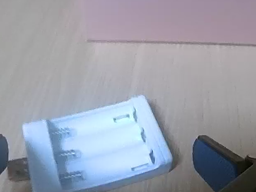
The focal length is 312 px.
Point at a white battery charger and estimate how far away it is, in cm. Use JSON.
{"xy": [98, 148], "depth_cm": 15.6}
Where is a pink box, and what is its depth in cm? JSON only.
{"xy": [202, 10], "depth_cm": 21.3}
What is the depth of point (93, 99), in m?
0.208
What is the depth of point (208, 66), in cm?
22.2
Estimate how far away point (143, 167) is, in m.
0.159
